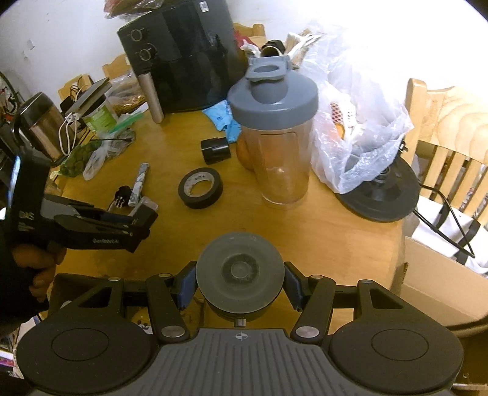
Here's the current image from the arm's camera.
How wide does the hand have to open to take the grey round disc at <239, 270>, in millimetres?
48 mm
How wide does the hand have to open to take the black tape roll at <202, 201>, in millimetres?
70 mm
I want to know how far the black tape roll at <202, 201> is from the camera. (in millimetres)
345 mm
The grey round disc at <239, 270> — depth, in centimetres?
12.4 cm
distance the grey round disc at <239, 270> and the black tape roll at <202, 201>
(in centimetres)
23.3 cm
